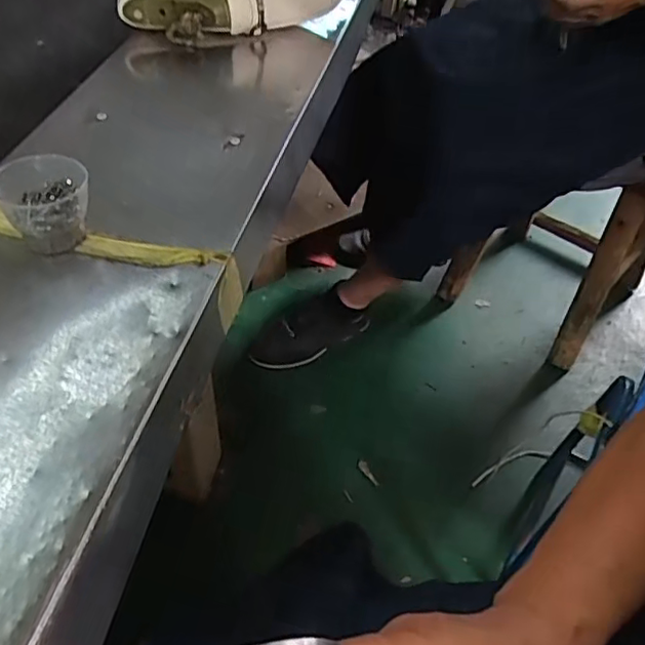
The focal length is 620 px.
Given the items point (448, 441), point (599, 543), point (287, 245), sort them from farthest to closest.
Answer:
point (287, 245), point (448, 441), point (599, 543)

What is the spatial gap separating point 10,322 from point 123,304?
74 millimetres

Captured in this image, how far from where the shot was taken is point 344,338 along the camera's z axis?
1.256 meters

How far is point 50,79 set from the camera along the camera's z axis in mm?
698

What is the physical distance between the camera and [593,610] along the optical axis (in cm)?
30.5

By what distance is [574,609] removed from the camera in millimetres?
305

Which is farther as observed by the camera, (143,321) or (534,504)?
(534,504)

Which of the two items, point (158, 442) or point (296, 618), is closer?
point (158, 442)

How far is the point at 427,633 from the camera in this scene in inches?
11.23

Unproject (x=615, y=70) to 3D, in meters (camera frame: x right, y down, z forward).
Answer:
(0.430, -0.370, 0.916)

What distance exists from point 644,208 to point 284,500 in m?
0.785

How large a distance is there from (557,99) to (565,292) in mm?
579

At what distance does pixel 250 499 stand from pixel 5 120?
670 millimetres

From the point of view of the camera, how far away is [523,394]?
1266 millimetres

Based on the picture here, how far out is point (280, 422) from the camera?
1.144 metres

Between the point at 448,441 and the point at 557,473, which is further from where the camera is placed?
the point at 448,441

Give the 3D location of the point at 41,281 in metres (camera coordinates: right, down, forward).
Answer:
(-0.200, -0.029, 0.440)

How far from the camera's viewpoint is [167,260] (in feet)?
1.472

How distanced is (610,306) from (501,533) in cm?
64.9

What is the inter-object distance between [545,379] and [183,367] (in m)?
1.038

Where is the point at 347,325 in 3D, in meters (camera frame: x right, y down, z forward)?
(0.050, 0.006, 1.279)

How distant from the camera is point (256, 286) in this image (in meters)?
1.409

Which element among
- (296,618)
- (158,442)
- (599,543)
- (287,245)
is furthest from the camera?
(287,245)
